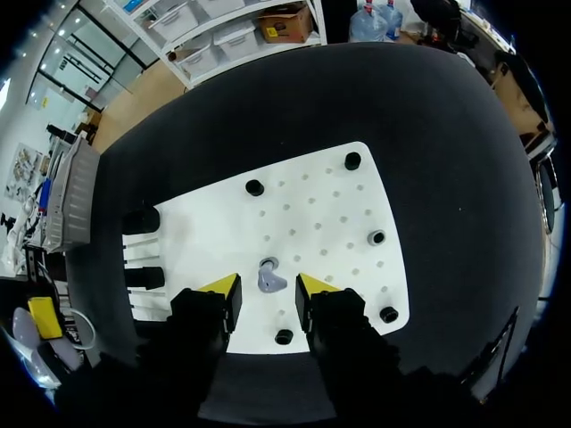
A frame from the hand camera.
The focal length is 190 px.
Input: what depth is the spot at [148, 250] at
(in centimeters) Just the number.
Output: 17.3
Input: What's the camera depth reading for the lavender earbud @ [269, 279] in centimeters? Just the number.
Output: 10.7
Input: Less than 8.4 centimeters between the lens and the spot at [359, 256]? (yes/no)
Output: No.
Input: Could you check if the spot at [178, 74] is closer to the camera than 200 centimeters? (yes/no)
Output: Yes.
